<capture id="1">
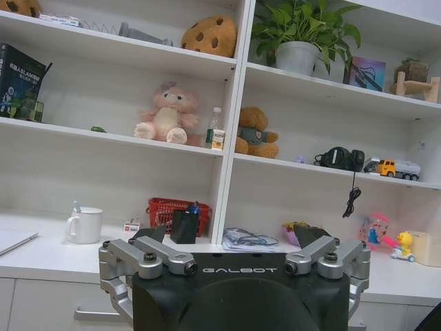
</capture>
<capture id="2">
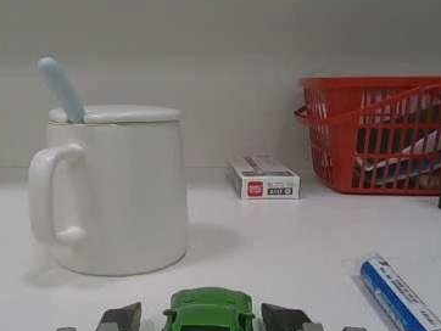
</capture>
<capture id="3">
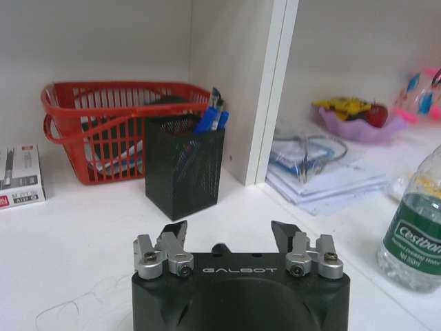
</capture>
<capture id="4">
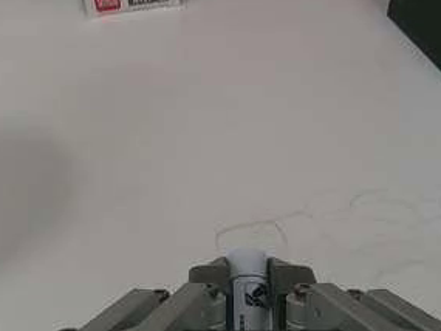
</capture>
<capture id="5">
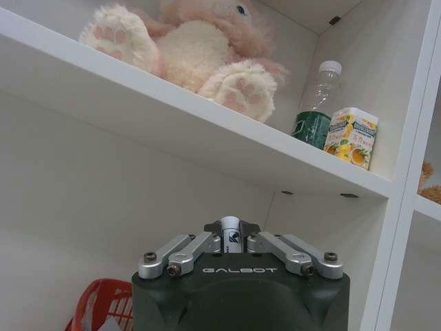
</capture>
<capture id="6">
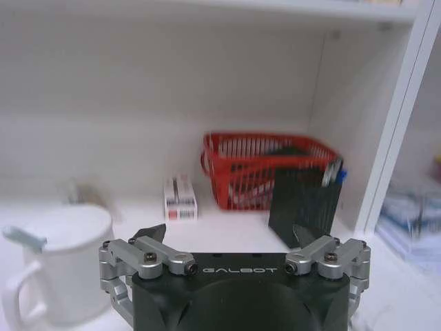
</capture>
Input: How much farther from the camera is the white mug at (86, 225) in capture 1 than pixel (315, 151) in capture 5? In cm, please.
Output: 53.6
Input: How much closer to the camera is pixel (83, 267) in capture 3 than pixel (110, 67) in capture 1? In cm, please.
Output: 90.2
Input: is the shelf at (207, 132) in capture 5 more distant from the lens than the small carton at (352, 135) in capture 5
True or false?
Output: false
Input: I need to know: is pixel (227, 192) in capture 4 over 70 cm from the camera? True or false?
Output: false
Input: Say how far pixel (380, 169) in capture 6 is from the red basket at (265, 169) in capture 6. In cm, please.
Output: 18.0
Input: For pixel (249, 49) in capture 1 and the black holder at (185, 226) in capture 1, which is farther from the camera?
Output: pixel (249, 49) in capture 1
